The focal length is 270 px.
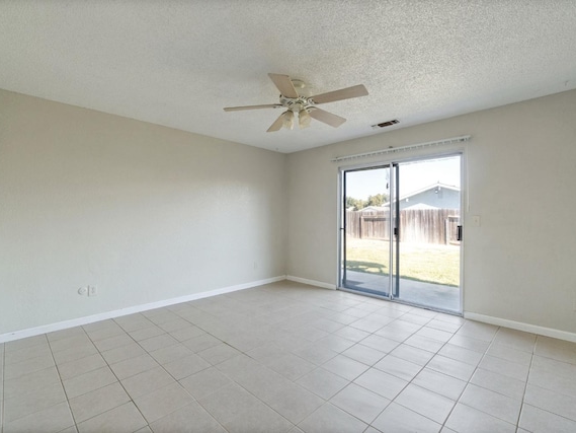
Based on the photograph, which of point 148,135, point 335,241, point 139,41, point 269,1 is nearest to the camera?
point 269,1

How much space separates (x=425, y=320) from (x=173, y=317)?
124 inches

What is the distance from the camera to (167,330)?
3.08 m

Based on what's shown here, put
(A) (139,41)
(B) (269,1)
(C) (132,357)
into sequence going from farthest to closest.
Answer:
(C) (132,357) → (A) (139,41) → (B) (269,1)

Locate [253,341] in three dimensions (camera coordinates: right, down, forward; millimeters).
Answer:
(-360, 1289, 2829)

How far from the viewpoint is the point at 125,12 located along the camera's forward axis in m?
1.74

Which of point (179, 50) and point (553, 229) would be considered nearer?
point (179, 50)

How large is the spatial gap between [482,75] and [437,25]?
101 cm

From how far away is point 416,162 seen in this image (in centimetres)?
410

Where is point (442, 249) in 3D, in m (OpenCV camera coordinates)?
(2.15, 0.47, 3.89)

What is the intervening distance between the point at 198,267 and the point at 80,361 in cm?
203

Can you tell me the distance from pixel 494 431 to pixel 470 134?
10.3ft

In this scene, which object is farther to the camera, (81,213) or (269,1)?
(81,213)

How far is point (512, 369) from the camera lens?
7.79 feet

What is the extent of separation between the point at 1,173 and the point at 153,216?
5.11 feet

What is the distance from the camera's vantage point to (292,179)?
18.4 feet

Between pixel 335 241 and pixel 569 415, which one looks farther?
pixel 335 241

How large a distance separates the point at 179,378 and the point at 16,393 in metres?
1.12

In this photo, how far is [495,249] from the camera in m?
3.38

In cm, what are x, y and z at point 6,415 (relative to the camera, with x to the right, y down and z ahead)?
(-182, 128, 171)

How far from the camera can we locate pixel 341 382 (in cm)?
215

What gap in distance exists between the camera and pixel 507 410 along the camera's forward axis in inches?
74.0

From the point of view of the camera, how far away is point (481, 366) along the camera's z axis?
7.92 ft
